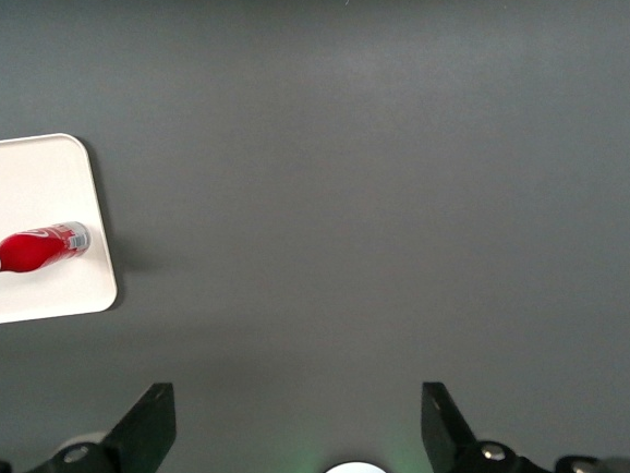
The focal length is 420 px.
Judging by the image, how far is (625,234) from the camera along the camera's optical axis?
0.632 meters

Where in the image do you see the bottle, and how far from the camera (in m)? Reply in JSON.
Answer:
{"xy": [29, 249], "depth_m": 0.482}

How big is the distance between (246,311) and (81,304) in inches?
9.93

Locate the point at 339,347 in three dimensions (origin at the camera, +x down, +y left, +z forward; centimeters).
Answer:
(17.3, -3.8, 65.4)

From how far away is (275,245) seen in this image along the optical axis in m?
0.628

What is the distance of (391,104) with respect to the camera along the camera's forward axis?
1.963 ft

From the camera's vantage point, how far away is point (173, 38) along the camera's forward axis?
1.907ft

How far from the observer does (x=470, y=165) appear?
613mm

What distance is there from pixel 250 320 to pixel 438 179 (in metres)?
0.355

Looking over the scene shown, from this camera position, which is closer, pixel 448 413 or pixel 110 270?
pixel 448 413

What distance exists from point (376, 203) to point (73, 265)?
462 mm

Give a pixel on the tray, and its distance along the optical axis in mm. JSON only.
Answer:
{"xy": [20, 197], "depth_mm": 611}

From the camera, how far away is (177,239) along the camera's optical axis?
62.4 centimetres

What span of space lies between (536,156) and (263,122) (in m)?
0.402

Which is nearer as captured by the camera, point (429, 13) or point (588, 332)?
point (429, 13)

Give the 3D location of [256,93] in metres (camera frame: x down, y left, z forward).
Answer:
(-0.201, 0.082, 0.594)

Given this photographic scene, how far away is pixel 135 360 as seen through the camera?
0.653 metres

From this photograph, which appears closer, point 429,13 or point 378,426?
point 429,13

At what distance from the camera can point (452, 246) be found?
0.631 meters
